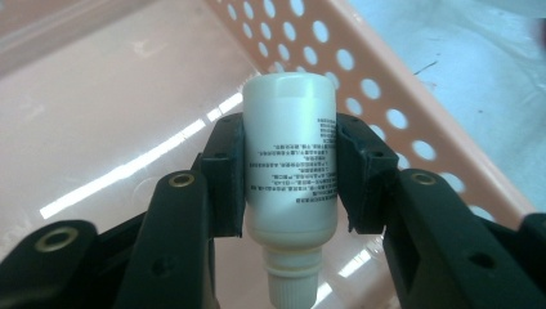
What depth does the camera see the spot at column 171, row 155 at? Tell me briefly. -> About 0.162m.
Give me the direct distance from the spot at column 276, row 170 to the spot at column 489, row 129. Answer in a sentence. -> That's roughly 0.179m.
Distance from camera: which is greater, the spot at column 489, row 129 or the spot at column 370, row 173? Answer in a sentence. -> The spot at column 489, row 129 is the farther one.
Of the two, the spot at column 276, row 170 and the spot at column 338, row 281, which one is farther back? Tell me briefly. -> Looks like the spot at column 338, row 281.
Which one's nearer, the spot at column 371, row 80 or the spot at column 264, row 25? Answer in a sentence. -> The spot at column 371, row 80 is closer.
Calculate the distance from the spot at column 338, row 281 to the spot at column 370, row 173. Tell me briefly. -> Roughly 0.108m in a straight line.
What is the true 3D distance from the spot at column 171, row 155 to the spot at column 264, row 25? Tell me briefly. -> 0.088m or so.
